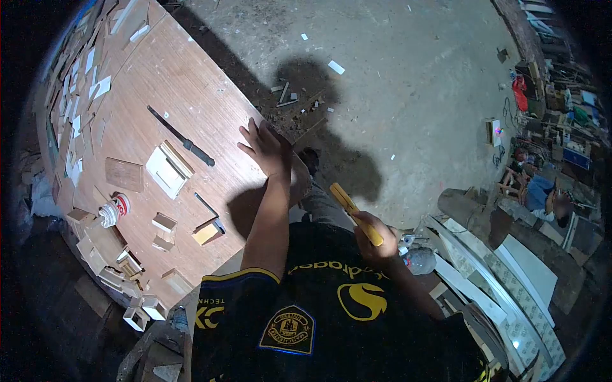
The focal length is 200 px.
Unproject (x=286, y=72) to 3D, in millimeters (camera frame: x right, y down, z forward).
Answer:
(-193, -790, 1049)

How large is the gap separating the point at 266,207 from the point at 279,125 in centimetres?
91.5

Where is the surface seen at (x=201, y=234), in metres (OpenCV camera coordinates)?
(-0.363, 0.116, 0.534)

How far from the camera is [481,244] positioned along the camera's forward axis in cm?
143.0

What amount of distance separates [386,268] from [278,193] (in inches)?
11.00

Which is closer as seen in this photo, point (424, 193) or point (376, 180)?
point (376, 180)

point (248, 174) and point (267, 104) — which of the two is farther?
point (267, 104)

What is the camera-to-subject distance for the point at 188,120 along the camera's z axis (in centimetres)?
42.8

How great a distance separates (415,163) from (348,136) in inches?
25.38

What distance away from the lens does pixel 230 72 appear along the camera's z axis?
1.005m

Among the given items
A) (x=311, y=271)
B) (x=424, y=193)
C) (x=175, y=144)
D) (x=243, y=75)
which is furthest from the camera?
(x=424, y=193)

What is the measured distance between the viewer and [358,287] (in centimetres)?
29.4

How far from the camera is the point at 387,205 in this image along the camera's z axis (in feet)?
5.124

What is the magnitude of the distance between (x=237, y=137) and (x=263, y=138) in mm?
88

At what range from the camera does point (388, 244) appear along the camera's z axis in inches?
12.82

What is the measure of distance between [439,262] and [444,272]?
0.129 meters

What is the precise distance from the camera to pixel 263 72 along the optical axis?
1.032 m

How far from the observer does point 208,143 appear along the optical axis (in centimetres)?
46.7

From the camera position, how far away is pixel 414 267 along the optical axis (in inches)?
61.18

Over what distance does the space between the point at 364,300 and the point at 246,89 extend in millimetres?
1291

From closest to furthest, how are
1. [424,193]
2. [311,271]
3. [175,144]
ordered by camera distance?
[311,271] → [175,144] → [424,193]

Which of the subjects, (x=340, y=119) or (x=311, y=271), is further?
(x=340, y=119)

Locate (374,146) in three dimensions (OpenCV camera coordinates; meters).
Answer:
(0.426, -0.375, 1.360)
